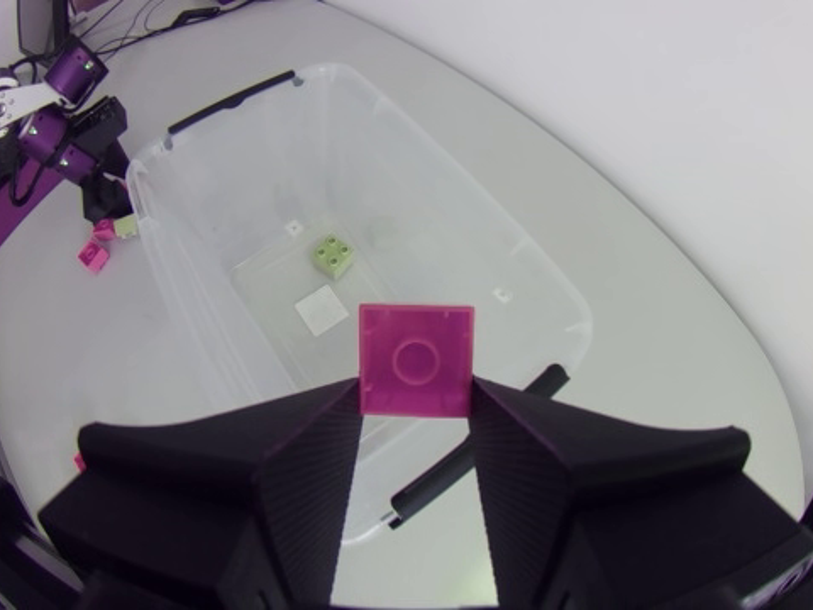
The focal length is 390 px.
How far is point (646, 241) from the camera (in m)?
0.46
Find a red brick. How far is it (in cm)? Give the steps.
Location: (414, 358)
Edge pixels: (359, 360), (471, 360)
Size in pixels = 471 - 359 = 112 px
Real size ~ 3.0 cm
Distance from the camera = focal length * real size / size in pixels = 390 * 3.0 / 112 = 10.4 cm
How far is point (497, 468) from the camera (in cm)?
7.4
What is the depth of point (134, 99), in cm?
46.9
